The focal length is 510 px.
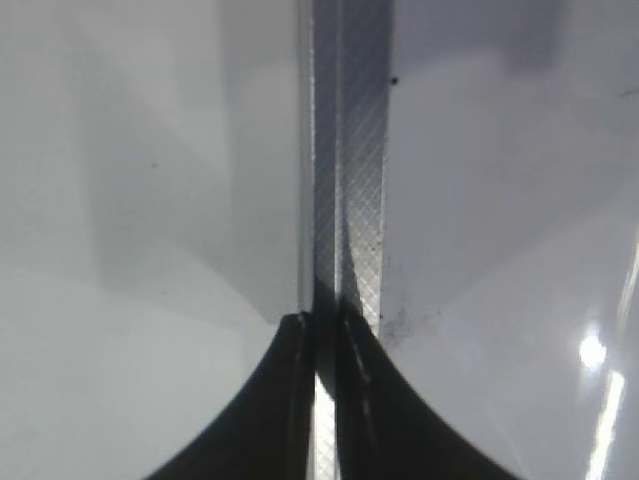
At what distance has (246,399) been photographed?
0.269 feet

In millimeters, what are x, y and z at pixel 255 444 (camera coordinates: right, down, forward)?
(-9, 28, 72)

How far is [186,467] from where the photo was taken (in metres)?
0.065

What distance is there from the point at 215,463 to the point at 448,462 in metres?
0.029

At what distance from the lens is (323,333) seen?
0.126 metres

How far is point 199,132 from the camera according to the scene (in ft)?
0.485

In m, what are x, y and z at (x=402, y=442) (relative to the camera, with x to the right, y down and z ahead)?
(0.011, 0.028, 0.072)

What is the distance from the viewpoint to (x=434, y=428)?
0.253 feet

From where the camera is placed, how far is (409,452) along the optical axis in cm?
7.0

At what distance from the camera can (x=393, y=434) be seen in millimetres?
74

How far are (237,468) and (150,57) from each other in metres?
0.112

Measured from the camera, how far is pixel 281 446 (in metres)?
0.070

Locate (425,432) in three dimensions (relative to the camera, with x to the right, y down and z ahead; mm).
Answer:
(15, 27, 75)

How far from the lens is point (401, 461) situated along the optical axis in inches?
2.66
